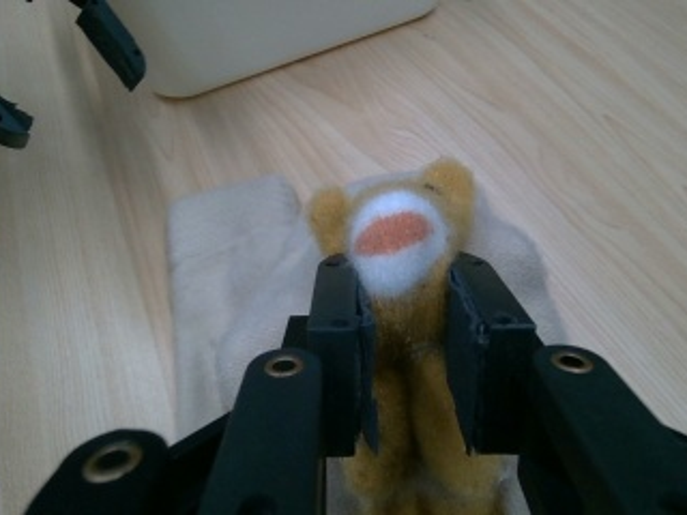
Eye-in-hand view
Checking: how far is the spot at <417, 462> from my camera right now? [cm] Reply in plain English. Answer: From the viewpoint of this photo, the spot at <417, 462> is 8.9 centimeters away.
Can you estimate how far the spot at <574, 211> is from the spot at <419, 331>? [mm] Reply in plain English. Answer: Measured in 3D, the distance from the spot at <419, 331> to the spot at <574, 211> is 239 millimeters.
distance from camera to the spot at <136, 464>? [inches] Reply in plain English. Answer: Relative to the camera, the spot at <136, 464> sits at a depth of 2.2 inches.
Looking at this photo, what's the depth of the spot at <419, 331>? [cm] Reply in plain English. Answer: The camera is separated from the spot at <419, 331> by 8.9 centimeters.
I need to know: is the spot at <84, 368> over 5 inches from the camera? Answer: yes
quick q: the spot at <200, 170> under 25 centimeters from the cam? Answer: no
